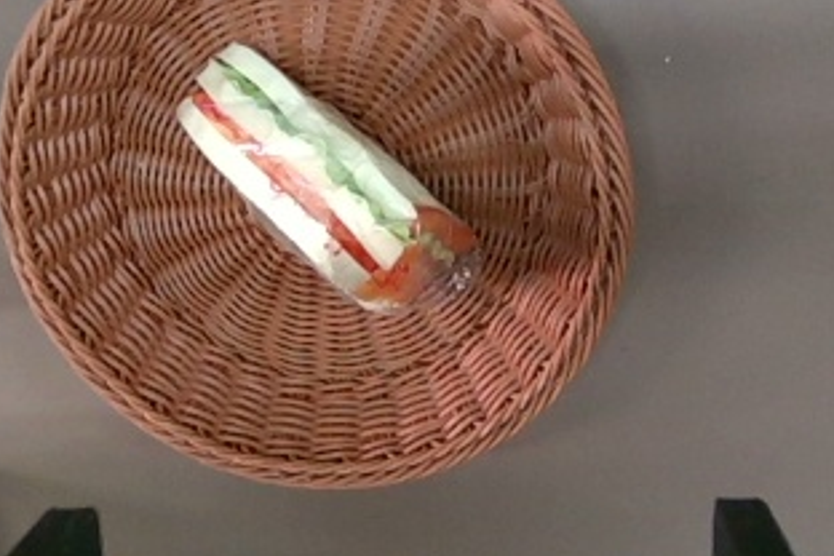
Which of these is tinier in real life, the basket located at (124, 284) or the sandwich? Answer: the sandwich
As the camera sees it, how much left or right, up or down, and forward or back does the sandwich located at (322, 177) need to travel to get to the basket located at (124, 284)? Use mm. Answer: left by 117 mm, down by 59 mm, forward by 101 mm
